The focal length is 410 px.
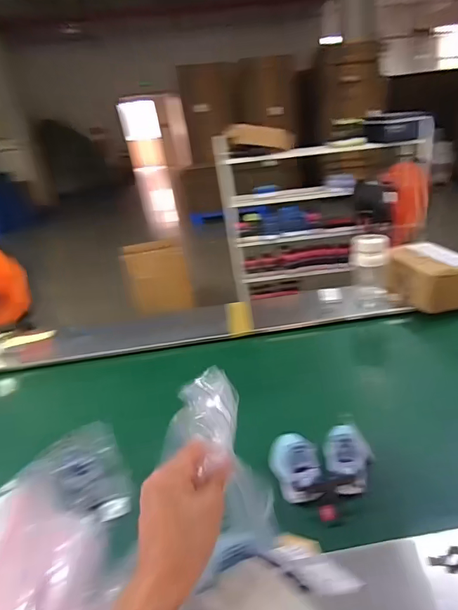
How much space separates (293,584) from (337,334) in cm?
98.9

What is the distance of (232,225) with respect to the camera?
2.489 meters

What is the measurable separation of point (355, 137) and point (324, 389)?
1.596 meters

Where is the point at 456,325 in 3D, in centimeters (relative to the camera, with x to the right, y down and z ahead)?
(62.1, 5.3, 104.0)

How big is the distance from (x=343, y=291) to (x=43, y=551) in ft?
3.502

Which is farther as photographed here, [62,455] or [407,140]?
[407,140]

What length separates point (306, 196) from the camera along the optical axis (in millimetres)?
2507

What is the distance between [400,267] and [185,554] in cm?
119.7

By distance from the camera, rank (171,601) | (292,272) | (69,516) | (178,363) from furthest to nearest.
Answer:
(292,272)
(178,363)
(69,516)
(171,601)

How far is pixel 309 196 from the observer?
2519mm

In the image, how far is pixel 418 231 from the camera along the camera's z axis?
2170mm

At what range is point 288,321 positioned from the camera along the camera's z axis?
218.0 cm

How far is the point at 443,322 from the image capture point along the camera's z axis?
1084 millimetres

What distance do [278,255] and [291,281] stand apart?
171mm

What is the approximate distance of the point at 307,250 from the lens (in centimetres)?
245.3

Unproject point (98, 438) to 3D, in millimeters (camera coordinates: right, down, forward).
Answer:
(-261, 275, 844)

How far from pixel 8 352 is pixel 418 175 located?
202.2 centimetres

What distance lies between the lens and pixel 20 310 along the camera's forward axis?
1.633 m

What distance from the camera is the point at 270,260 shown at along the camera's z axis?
252.8cm

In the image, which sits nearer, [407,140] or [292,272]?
[407,140]

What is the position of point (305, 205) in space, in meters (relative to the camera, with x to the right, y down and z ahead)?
(0.482, -0.595, 2.546)

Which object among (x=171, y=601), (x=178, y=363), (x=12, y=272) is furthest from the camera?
(x=12, y=272)

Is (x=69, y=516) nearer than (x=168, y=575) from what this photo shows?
No
